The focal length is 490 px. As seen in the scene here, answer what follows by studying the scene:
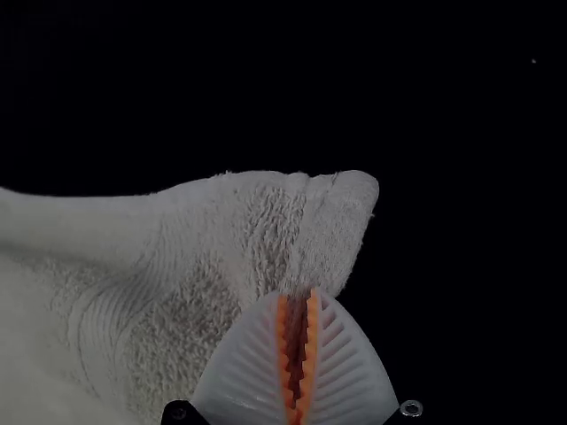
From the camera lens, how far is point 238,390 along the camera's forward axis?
96 millimetres

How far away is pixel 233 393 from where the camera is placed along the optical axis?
9.5 cm
